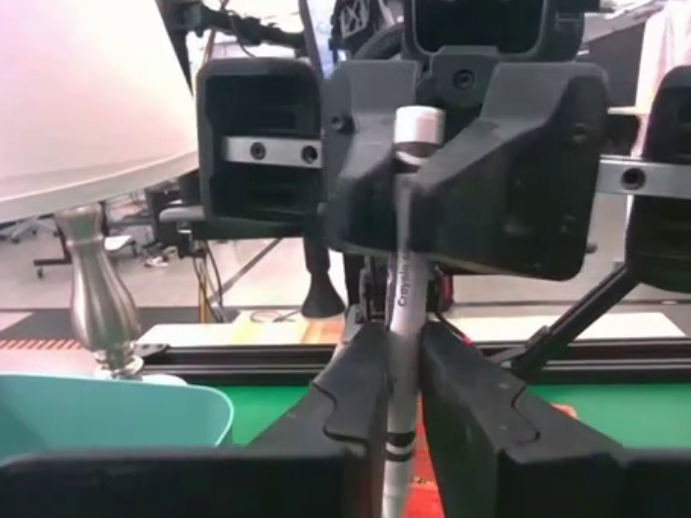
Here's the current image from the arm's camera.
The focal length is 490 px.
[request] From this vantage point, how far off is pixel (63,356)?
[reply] 264 cm
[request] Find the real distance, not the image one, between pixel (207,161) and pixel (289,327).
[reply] 56 cm
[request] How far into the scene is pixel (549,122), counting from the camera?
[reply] 12 cm
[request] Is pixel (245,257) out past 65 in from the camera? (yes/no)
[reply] Yes
